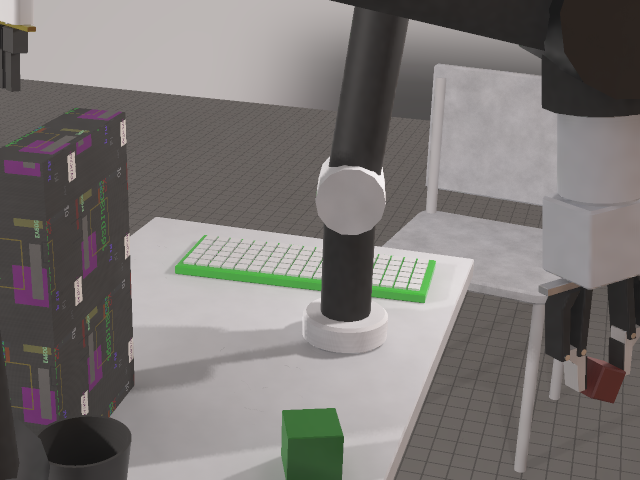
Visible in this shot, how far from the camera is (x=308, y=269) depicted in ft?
4.853

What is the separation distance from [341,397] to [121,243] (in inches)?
11.85

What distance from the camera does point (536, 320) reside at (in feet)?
7.576

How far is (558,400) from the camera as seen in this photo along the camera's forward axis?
9.101 ft

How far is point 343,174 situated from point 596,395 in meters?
0.505

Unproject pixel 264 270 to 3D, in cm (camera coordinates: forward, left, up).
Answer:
(147.0, 7.8, -4.3)

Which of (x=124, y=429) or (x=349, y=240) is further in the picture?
(x=349, y=240)

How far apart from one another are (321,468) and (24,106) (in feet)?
15.884

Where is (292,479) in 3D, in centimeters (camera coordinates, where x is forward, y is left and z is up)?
(101.1, 2.7, -23.2)

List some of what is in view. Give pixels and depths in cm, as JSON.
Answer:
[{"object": "keyboard", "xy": [299, 267], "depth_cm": 148.5}, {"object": "cube", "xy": [312, 444], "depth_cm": 100.0}]

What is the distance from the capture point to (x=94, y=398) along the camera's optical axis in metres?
1.073

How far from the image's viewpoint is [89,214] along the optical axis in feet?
3.318

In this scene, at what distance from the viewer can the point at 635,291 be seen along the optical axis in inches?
30.49

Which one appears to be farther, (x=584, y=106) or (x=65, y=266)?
(x=65, y=266)

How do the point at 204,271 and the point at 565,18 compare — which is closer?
the point at 565,18

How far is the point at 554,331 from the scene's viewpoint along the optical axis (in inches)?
29.31

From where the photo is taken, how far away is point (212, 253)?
1.523 meters

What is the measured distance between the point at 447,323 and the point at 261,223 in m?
2.628
